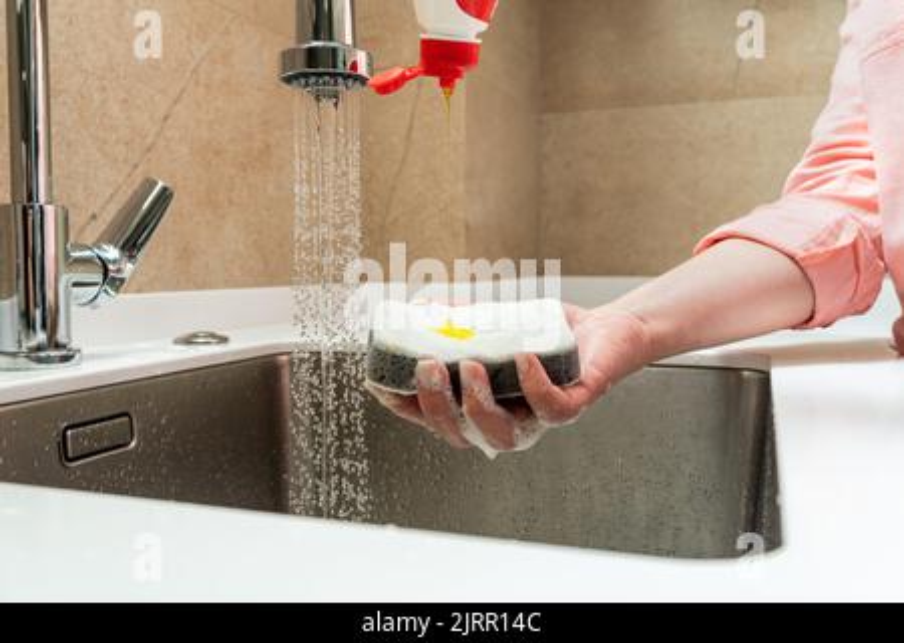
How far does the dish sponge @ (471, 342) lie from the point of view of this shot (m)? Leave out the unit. 0.896
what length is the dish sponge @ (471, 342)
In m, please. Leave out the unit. 0.135
